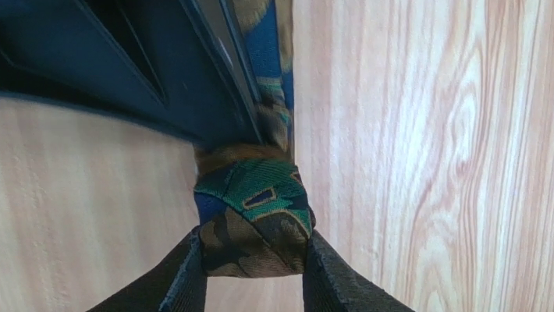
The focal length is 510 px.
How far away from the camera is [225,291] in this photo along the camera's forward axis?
20.0 centimetres

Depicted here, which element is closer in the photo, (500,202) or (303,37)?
(303,37)

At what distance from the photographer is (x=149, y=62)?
0.130 meters

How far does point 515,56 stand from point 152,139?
0.437 ft

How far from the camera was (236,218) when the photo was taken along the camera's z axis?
136mm

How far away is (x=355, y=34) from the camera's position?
17.8 cm

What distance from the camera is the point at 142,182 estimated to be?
185 mm

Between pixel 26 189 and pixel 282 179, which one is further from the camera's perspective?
pixel 26 189

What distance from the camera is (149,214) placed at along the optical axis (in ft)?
0.620

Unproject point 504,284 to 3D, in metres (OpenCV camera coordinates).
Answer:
(0.094, 0.053, 0.210)

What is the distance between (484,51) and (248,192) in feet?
0.342

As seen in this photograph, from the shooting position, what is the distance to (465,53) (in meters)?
0.183

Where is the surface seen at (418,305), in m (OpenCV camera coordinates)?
(0.059, 0.062, 0.210)

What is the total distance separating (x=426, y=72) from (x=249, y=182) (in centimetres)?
8.3

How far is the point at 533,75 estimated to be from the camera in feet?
0.616

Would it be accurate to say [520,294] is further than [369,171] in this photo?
Yes

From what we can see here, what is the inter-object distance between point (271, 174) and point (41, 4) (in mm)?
72
